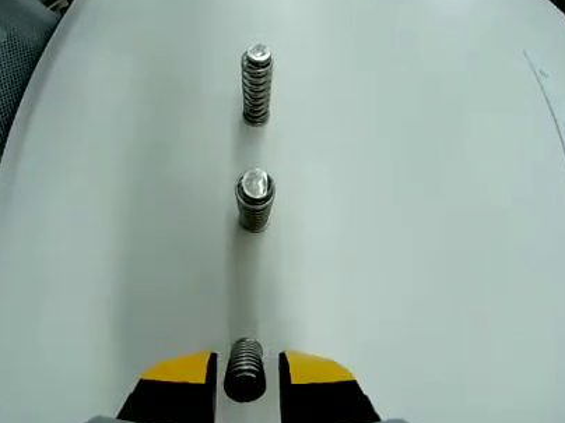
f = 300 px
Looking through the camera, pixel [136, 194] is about 6 in away.
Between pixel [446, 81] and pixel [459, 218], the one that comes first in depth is pixel [459, 218].
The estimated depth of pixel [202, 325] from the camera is 6 in.
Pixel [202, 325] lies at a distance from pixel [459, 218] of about 7 in.
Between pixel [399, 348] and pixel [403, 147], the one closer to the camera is pixel [399, 348].
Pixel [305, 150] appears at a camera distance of 7 in.
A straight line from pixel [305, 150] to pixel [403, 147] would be 3 in long.
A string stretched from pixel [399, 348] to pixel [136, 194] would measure 7 in.
